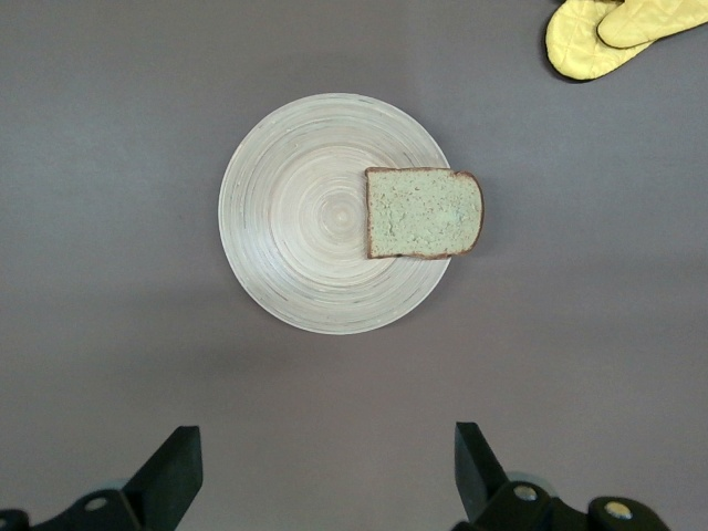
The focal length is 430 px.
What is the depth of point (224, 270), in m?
0.586
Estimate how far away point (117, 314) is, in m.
0.595
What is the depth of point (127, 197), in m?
0.572
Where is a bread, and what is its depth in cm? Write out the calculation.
Position in the image: (423, 211)
Opposite edges: (368, 213), (483, 214)
Size in pixels = sqrt((483 - 368)^2 + (214 - 213)^2) = 115 px
Actual size: about 14.0 cm
Distance = focal length * actual size / size in pixels = 430 * 14.0 / 115 = 52.3 cm
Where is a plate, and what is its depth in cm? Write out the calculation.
Position in the image: (298, 220)
Opposite edges: (330, 94), (336, 334)
Size in pixels = sqrt((336 - 330)^2 + (334 - 94)^2) = 240 px
Actual size: about 30.0 cm
Distance = focal length * actual size / size in pixels = 430 * 30.0 / 240 = 53.8 cm
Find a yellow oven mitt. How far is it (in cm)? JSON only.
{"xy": [602, 32], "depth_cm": 50.8}
